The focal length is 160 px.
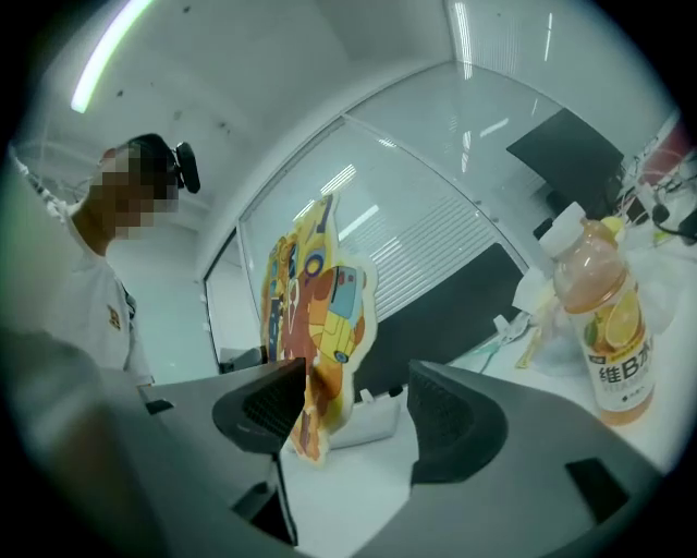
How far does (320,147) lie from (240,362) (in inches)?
54.25

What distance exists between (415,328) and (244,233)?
146.1cm

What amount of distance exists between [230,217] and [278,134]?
1.055m

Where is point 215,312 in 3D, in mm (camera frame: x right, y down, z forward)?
(-1561, 383, 1559)

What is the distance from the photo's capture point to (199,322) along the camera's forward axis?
51.86 inches

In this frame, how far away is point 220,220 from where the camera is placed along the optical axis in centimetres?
155.7

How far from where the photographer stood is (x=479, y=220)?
0.511 m

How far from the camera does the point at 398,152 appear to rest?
0.720 m

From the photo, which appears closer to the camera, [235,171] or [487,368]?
[487,368]

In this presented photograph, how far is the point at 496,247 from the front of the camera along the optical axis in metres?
0.443

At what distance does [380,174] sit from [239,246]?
3.933 feet

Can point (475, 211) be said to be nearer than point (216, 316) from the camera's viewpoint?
Yes

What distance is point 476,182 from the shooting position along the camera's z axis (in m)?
0.529

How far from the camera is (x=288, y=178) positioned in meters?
1.113

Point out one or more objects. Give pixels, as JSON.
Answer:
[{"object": "orange drink bottle", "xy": [610, 328]}]

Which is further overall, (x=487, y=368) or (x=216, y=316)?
(x=216, y=316)

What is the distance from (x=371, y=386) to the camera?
565 millimetres

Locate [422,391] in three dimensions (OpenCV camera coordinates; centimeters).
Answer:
(3.8, 6.0, 7.3)
